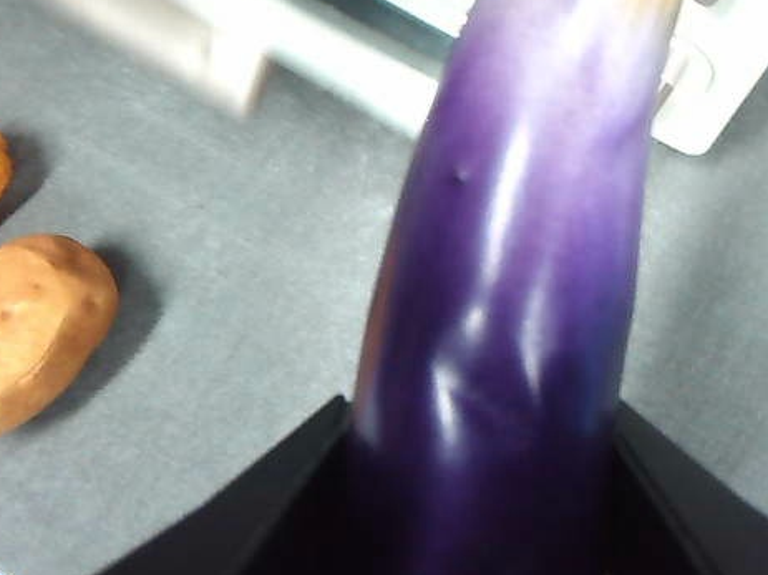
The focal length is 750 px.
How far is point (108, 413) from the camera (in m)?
0.325
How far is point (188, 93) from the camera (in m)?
0.387
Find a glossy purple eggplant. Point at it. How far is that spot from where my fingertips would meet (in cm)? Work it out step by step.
Where the fingertips would meet: pixel (471, 415), depth ≈ 12.3 cm
Glossy purple eggplant: pixel (520, 257), depth ≈ 8.3 cm
Ahead = object depth - fingertip depth = 8.3 - 12.3 = -4.0 cm
Right of the fingertips ≈ 0.5 cm
Down from the fingertips ≈ -2.7 cm
Distance = √(ahead² + right² + down²) = √((-4.0)² + 0.5² + (-2.7)²) = 4.9 cm
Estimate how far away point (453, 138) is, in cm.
8.8
